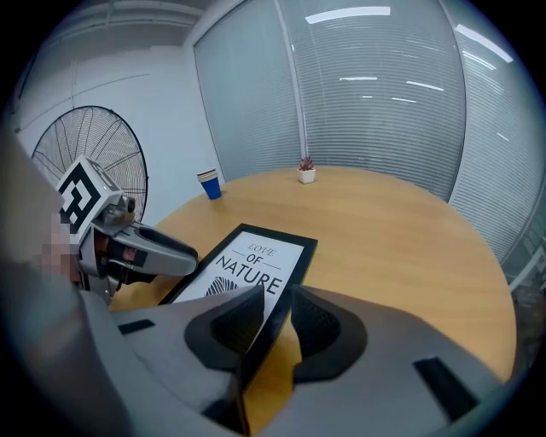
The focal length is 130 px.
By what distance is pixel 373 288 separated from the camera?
0.122 m

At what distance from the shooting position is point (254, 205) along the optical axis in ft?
1.146

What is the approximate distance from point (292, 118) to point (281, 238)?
0.977 meters

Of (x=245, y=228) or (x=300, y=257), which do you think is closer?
(x=300, y=257)

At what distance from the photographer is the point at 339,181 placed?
1.391 feet

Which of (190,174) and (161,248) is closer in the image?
(161,248)

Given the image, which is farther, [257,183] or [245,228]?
[257,183]

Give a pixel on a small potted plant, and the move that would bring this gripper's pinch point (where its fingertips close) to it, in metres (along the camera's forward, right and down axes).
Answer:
(306,171), offset (0.300, 0.116, -0.216)

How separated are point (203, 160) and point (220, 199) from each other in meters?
1.298

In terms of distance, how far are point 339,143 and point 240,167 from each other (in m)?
1.008

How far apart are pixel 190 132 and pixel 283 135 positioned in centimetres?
110.7

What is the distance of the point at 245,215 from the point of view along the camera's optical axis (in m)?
0.310

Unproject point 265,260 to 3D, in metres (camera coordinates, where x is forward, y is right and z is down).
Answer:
(0.180, -0.012, 0.058)

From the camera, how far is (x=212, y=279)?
0.533 ft

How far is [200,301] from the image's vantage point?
66 millimetres

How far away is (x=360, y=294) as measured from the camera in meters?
0.120

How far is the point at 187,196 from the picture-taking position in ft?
4.472

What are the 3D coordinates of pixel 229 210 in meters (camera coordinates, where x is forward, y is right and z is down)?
(0.348, -0.126, -0.029)
